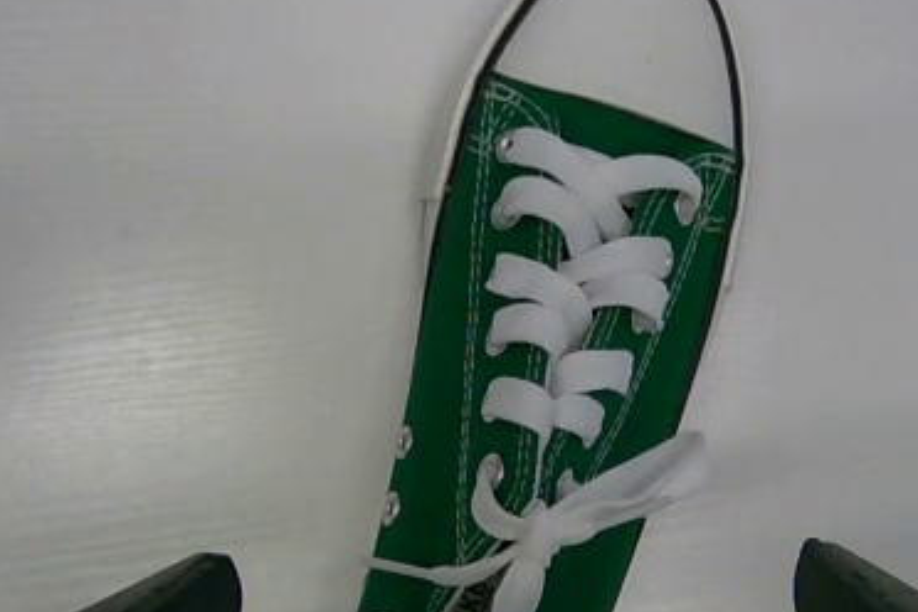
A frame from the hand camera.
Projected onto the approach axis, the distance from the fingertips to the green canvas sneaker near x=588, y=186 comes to 127 millimetres.
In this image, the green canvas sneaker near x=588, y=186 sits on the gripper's right.
